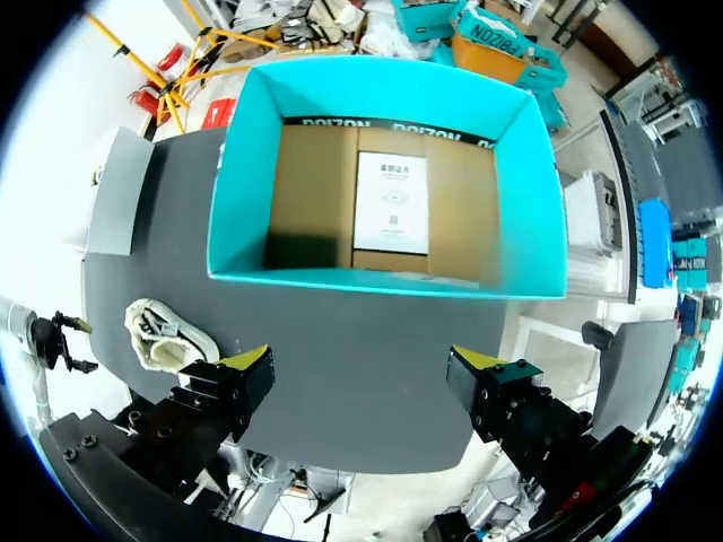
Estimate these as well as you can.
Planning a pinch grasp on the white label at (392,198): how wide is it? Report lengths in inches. The real width of the white label at (392,198) is roughly 4.4 inches.
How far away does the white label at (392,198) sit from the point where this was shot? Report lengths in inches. The range from the camera to the white label at (392,198) is 14.3 inches.
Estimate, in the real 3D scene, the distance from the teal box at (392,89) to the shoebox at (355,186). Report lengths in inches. The direct distance between the teal box at (392,89) and the shoebox at (355,186) works out to 6.5 inches.
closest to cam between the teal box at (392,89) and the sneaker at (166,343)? Between the sneaker at (166,343) and the teal box at (392,89), the nearer to the camera turns out to be the teal box.
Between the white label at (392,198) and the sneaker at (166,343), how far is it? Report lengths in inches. A string stretched from the sneaker at (166,343) to the white label at (392,198) would measure 19.5 inches.
